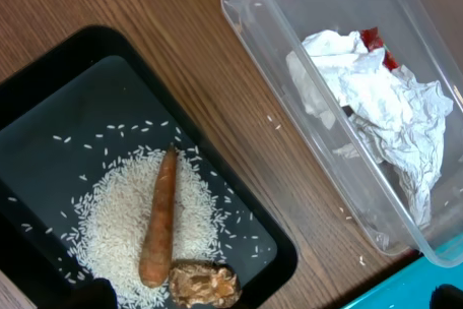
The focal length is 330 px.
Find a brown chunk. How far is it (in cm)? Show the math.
Pixel: (205, 285)
Endpoints: (169, 283), (238, 285)
Size in pixels = sqrt((238 - 169)^2 + (285 - 283)^2) = 69 px
Real size ≈ 6.2 cm
Distance from the camera = focal length * real size / size in pixels = 330 * 6.2 / 69 = 29.7 cm
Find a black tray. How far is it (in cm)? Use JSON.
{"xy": [9, 109], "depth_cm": 27.3}
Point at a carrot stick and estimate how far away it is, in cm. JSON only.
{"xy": [159, 231], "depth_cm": 28.4}
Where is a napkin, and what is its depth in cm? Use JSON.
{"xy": [385, 109], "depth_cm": 30.1}
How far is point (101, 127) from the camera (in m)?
0.297
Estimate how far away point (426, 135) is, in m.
0.323
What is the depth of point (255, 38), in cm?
31.7
